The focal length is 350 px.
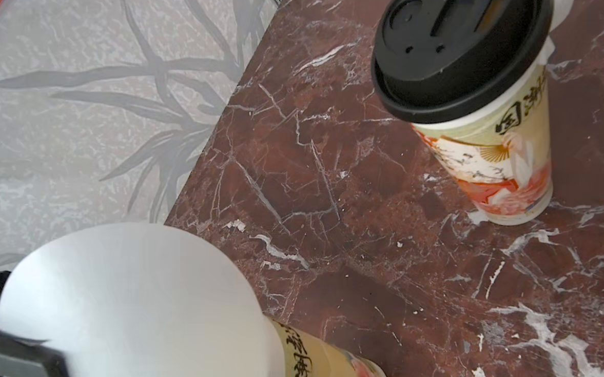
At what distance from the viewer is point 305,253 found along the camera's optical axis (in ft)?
1.361

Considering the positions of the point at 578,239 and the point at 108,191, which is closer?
the point at 578,239

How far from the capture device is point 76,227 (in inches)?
25.70

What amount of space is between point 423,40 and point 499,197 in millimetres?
129

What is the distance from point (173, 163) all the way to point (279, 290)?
43.7 cm

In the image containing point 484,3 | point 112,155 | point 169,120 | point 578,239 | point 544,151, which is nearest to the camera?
point 484,3

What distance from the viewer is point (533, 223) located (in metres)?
0.269

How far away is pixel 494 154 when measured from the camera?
0.644 feet

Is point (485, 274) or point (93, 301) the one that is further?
point (485, 274)

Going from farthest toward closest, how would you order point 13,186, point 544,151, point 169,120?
1. point 169,120
2. point 13,186
3. point 544,151

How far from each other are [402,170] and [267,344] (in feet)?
0.855

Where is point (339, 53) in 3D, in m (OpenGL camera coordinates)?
(0.061, 0.191, -0.550)

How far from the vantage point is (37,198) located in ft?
2.008

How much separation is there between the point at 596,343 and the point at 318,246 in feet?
0.872

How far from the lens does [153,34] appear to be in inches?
27.17

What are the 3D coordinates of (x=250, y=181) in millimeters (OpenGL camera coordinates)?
(-79, 8, -556)

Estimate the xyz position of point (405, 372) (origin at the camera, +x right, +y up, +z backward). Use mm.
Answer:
(89, -149, -280)

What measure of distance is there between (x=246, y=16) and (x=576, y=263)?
2.479 feet

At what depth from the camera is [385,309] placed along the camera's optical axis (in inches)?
12.49

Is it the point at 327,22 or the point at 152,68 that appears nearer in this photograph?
the point at 327,22

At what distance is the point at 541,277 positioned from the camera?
0.815ft

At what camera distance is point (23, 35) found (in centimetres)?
57.7

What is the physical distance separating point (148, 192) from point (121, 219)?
70 millimetres
